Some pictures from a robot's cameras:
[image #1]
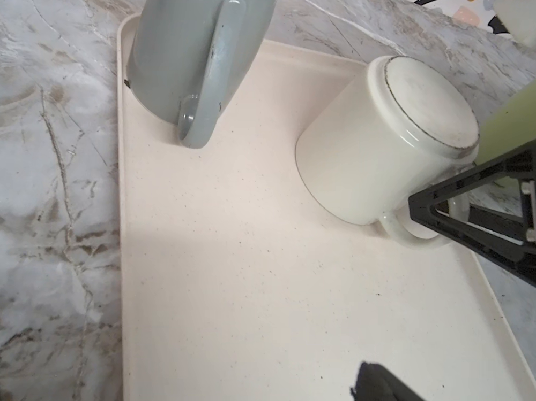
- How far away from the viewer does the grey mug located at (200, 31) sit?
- About 18.9 cm
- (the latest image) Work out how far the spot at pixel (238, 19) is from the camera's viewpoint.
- About 18.5 cm
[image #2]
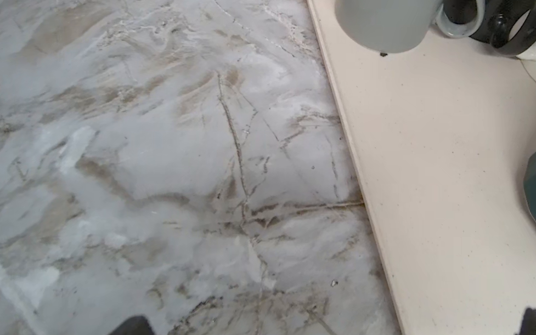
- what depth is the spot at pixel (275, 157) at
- About 24.4 cm
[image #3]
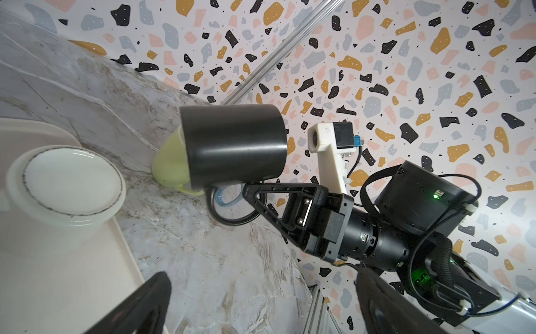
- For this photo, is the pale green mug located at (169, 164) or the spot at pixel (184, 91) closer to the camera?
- The pale green mug located at (169, 164)
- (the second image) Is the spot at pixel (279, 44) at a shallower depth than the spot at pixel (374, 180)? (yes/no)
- No
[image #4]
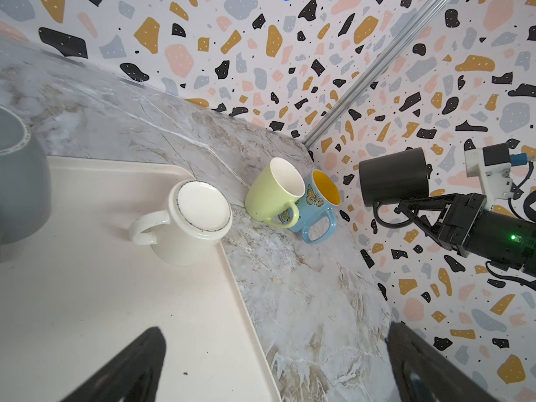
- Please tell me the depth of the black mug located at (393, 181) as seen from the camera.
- About 34.7 cm
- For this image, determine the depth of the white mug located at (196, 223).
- About 25.9 cm
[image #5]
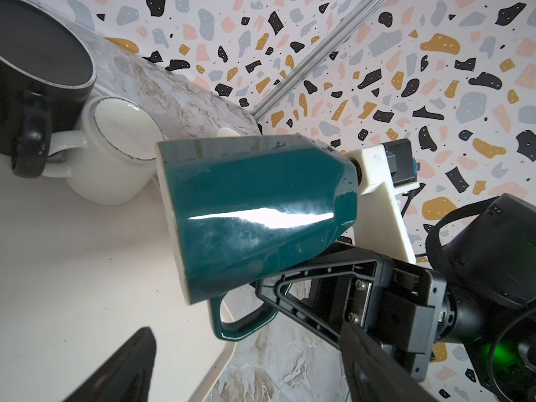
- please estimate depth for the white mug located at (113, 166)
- About 19.5 cm
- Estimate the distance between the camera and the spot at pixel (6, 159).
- About 18.8 cm
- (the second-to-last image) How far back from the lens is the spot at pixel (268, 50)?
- About 52.3 cm
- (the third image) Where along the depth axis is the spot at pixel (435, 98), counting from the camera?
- About 53.2 cm
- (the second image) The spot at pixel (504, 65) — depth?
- About 27.0 cm
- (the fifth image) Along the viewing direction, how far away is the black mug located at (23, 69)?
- About 14.6 cm
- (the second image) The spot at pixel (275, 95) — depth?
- About 26.2 cm
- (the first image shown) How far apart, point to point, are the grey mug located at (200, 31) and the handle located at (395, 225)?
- About 18.5 cm
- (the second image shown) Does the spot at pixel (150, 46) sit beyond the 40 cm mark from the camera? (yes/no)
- No
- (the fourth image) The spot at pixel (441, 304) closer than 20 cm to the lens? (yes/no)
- No
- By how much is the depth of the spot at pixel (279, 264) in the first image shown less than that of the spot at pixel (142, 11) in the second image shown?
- 5.5 cm
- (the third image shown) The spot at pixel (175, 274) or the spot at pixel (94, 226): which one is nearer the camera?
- The spot at pixel (94, 226)
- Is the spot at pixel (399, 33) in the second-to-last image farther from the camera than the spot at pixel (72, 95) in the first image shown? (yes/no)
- Yes
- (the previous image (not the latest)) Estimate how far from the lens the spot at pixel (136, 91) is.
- About 42.9 cm
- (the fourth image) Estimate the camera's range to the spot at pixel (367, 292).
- About 55.1 cm
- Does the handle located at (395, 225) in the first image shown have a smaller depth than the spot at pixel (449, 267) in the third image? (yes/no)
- No
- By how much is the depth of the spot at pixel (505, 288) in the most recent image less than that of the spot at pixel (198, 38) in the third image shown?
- 32.2 cm
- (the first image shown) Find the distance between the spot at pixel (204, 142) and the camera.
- About 21.1 cm
